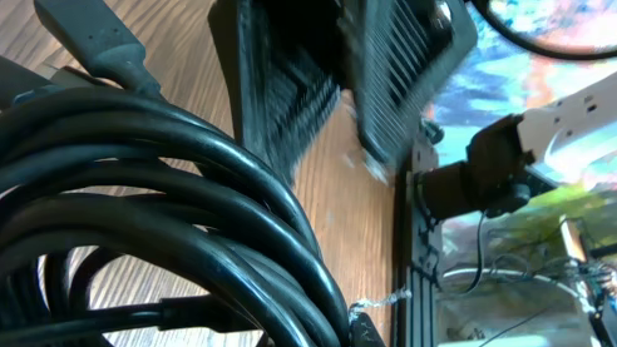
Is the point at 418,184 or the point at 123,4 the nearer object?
the point at 123,4

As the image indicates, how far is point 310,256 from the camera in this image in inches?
2.80

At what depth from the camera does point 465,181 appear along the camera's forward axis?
1.427 feet

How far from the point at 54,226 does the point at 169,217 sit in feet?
0.061

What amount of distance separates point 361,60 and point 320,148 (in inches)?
11.84

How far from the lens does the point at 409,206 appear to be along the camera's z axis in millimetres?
463

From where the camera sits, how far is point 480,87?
1089 millimetres

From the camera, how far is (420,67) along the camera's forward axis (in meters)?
0.129

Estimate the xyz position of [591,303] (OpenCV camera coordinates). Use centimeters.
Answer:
(91.1, 42.0, 126.0)

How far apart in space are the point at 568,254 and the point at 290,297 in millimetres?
1683

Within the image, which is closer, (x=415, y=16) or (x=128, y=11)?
(x=415, y=16)

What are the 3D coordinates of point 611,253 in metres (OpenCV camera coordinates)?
(1.263, 0.335, 1.627)

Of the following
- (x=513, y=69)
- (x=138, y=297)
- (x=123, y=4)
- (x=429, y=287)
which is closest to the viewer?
(x=138, y=297)

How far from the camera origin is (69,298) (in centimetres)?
9.2

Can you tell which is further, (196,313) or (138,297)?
(138,297)

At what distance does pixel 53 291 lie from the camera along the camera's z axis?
9.0 cm

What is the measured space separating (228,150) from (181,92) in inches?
9.76

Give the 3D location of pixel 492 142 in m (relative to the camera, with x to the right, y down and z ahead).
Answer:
(0.184, -0.032, 0.400)

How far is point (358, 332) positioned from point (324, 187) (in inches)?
12.51

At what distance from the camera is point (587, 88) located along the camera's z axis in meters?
0.343

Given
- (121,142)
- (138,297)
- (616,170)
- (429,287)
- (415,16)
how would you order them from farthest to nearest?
(616,170) → (429,287) → (138,297) → (415,16) → (121,142)

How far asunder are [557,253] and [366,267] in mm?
1371

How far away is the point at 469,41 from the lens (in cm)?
14.3
